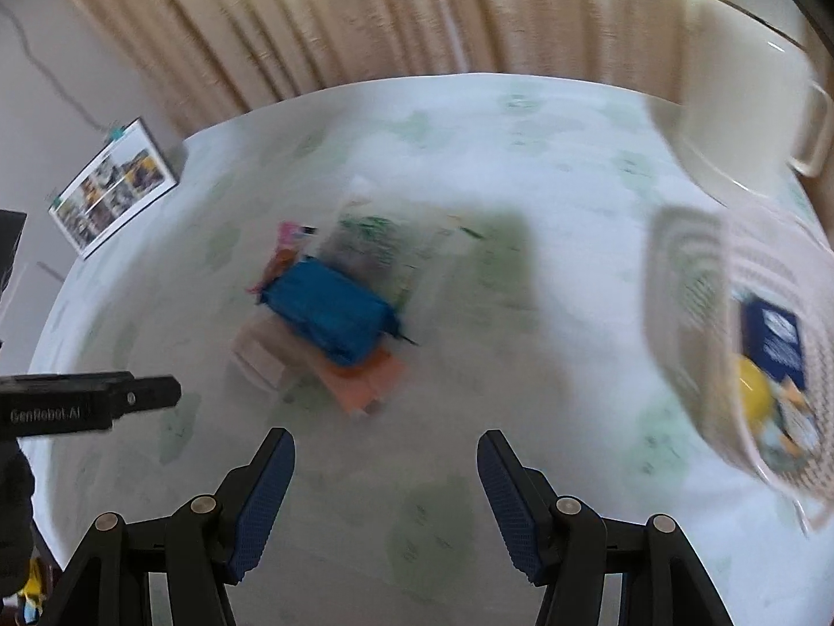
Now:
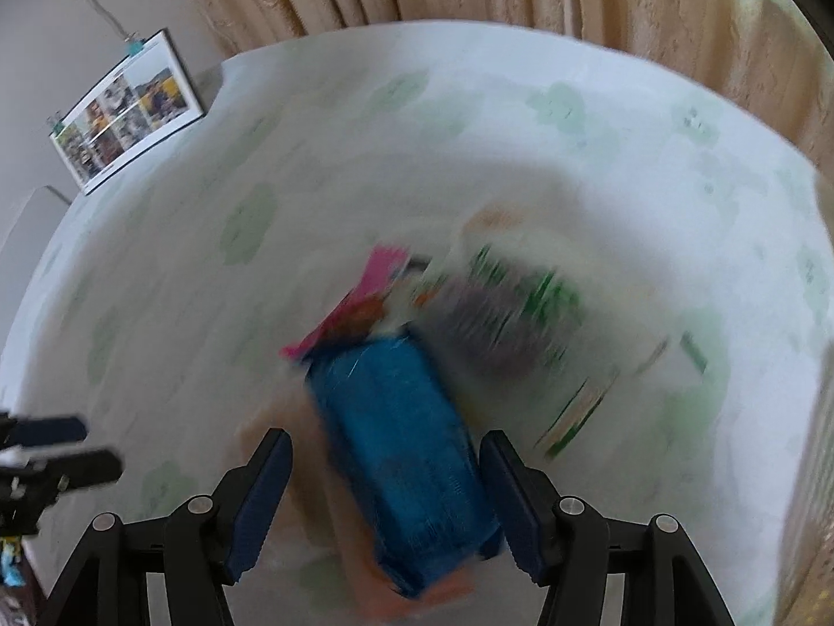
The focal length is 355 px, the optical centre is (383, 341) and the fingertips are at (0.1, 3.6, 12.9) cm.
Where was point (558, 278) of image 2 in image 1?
[379, 216]
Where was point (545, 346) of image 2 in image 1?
[380, 251]
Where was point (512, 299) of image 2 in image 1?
[357, 233]
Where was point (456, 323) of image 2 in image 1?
[333, 252]
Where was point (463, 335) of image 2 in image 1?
[338, 256]
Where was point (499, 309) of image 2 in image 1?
[351, 240]
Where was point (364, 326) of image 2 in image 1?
[286, 263]
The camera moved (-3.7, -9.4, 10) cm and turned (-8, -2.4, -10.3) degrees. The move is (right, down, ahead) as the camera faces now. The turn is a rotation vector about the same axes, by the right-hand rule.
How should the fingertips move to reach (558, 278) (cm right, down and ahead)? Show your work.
Match in image 1: (379, 216)
Lens distortion: too large to triangulate
Depth by eye ≈ 11.0 cm
Right of the camera ≈ 6.0 cm
Down from the camera ≈ -2.2 cm
Offset = (right, down, depth) - fingertips = (6.0, -2.2, 11.0) - (0.1, 3.6, 12.9) = (5.9, -5.8, -1.9) cm
Is that point where the fingertips would close? no
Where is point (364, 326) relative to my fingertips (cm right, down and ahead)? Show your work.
Match in image 1: (286, 263)
Lens distortion: too large to triangulate
Depth by eye ≈ 13.3 cm
Right of the camera = (x - centre x) × depth / focal length = (364 - 383) × 13.3 / 355 = -0.7 cm
Down from the camera = (y - centre y) × depth / focal length = (326 - 341) × 13.3 / 355 = -0.6 cm
Offset = (right, down, depth) - fingertips = (-0.7, -0.6, 13.3) - (0.1, 3.6, 12.9) = (-0.8, -4.2, 0.4) cm
Is that point where the fingertips would close? no
